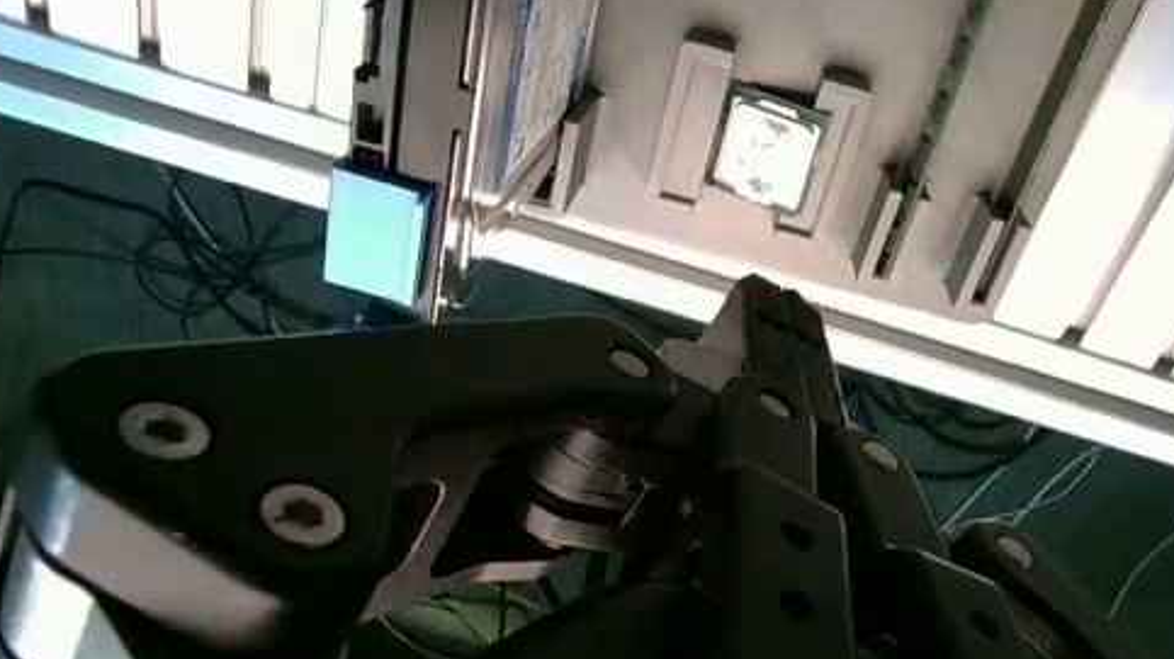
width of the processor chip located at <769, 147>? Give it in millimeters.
About 32 millimeters
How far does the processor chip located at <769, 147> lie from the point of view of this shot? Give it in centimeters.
About 32.6 centimeters
